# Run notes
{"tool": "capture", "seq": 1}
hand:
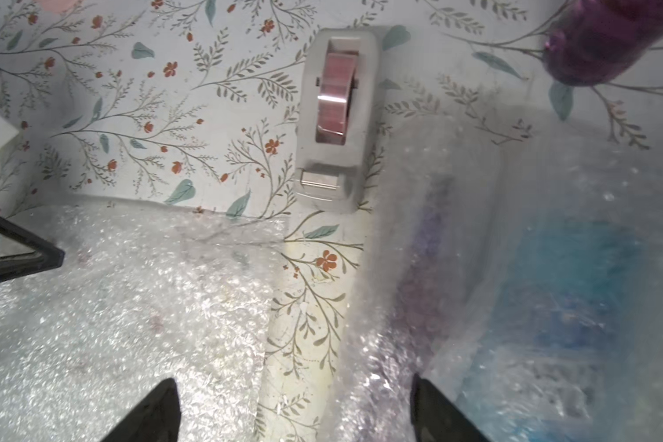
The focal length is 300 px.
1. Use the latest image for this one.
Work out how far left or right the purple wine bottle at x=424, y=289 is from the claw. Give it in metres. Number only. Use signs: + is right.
0.066
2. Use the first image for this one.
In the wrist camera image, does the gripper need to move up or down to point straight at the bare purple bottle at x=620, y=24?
up
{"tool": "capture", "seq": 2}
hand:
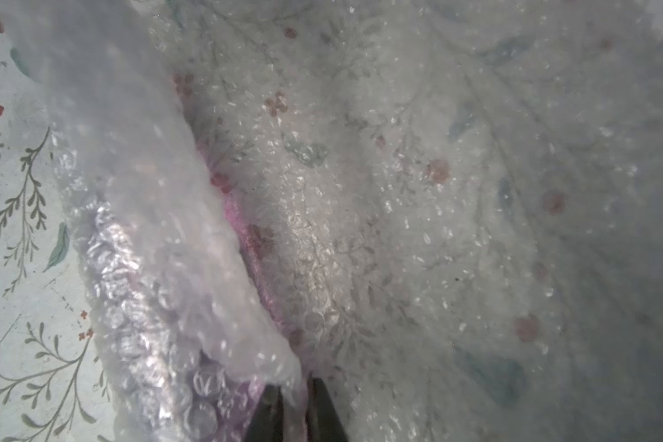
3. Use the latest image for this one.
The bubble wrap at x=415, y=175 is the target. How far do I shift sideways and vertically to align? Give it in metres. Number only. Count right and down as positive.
(0.056, -0.044)
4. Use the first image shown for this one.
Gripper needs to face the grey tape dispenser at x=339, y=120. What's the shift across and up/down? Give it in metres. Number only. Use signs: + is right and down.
(0.026, -0.059)
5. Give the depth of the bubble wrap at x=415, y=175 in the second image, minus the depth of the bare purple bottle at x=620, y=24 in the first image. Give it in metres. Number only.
-0.023
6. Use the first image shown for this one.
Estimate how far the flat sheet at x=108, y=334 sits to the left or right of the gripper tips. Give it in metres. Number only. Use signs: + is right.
-0.179
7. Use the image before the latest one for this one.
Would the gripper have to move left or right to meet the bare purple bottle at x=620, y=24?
right
